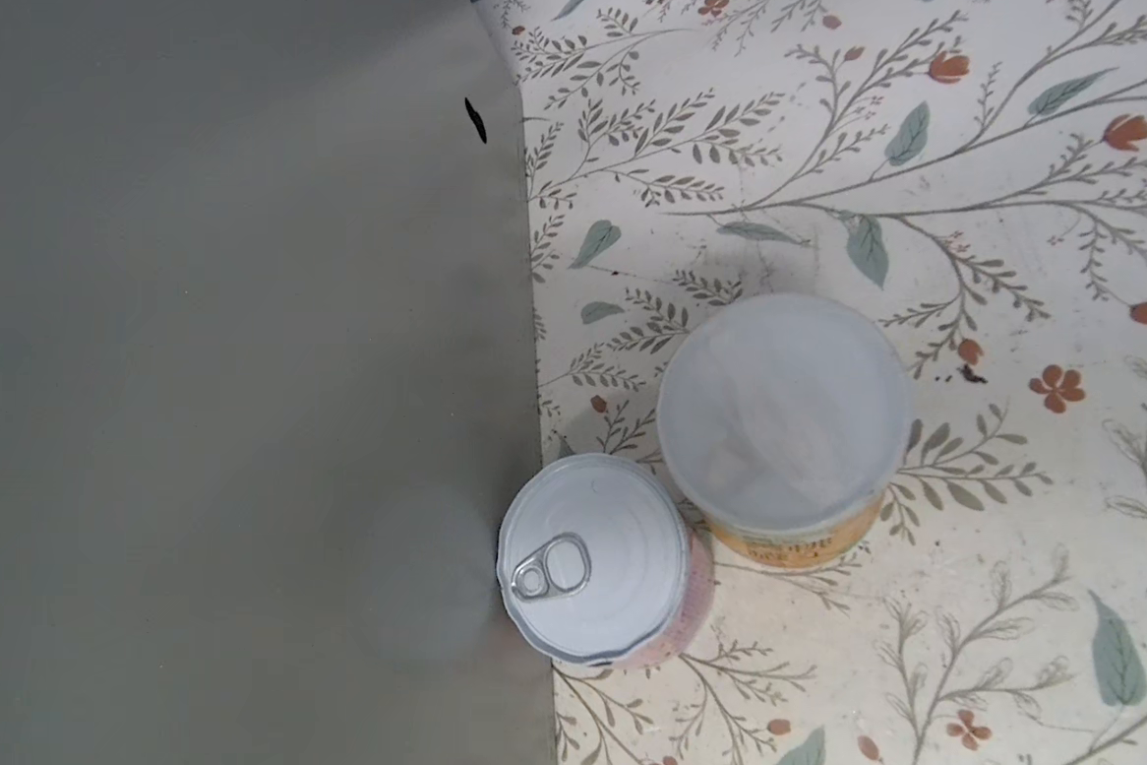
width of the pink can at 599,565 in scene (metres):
0.074
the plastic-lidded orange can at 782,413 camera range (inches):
8.3
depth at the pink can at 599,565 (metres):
0.247
